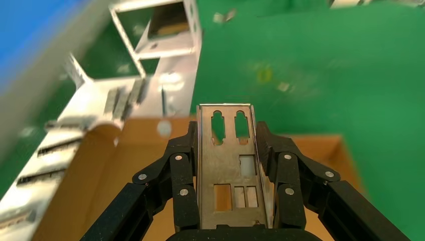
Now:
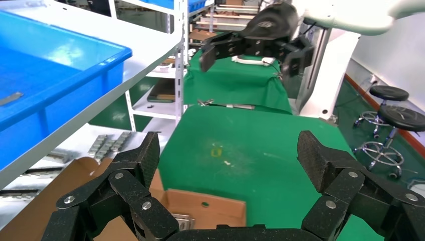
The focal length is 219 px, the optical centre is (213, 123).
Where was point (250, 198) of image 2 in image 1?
[331, 127]
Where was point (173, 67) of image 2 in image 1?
out of view
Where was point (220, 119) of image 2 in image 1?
[253, 32]
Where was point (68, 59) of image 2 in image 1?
out of view
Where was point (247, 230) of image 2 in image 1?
on the gripper
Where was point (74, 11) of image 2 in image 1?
out of view
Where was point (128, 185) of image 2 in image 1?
on the gripper
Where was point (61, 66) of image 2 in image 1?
out of view
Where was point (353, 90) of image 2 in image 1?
out of view
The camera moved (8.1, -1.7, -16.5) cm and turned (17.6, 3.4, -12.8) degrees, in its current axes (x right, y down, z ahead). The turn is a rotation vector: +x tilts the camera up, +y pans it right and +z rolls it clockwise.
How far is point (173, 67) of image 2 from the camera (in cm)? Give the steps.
Same point in image 1: out of view, so can't triangulate
Estimated depth ≈ 154.8 cm
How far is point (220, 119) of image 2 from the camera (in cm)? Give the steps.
Same point in image 1: (253, 32)
Lens distortion: small
Without the rotation = (253, 32) rotated by (-17.6, -3.4, 12.8) degrees = (248, 113)
Shift in x = 248 − 220 = 28 px
Pixels from centre = 248 − 213 = 35 px
Depth = (focal length × move right − pixels from centre × move ahead) / shift = (219 × 8.1 − 35 × (-16.5)) / 28 = (1773.9 − (-577.5)) / 28 = 2351.4 / 28 = 84.0 cm
